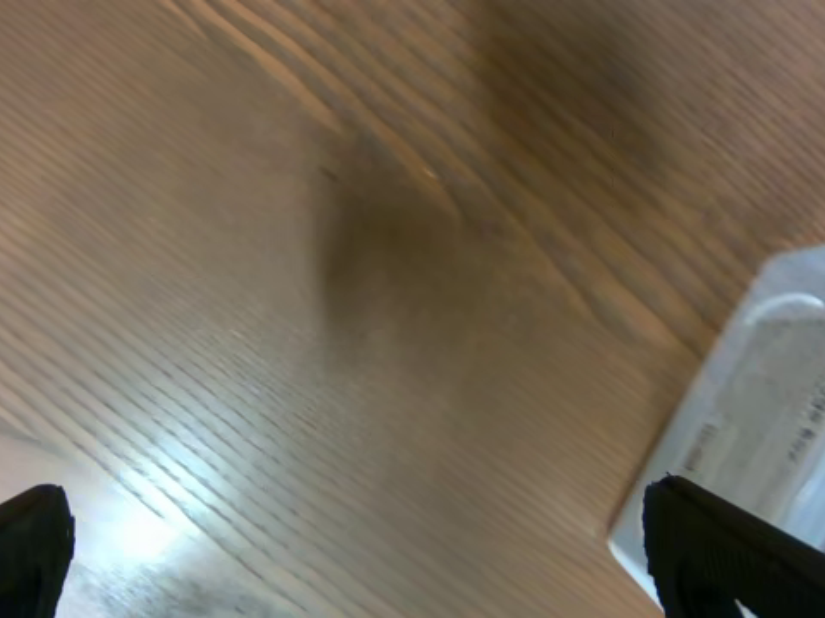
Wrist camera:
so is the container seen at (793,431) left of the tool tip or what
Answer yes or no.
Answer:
No
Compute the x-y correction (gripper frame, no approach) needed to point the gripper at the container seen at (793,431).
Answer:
Right: 0.144 metres, down: 0.048 metres
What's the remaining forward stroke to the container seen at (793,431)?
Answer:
0.081 metres
